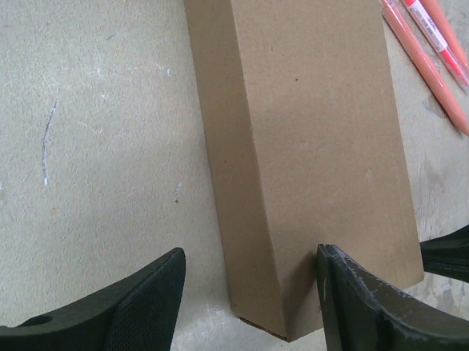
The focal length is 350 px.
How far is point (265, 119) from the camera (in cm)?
14.3
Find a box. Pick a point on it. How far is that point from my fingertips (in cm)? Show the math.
Where the fingertips would meet: at (254, 251), depth: about 14.8 cm
Box: at (311, 181), depth: about 15.2 cm
Ahead = object depth - fingertip depth = 15.2 - 14.8 = 0.4 cm
Right of the fingertips: about 2.5 cm
Down from the fingertips: about -3.0 cm
Distance = sqrt(ahead^2 + right^2 + down^2) = sqrt(0.4^2 + 2.5^2 + (-3.0)^2) = 3.9 cm
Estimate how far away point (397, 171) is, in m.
0.181
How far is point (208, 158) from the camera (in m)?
0.180
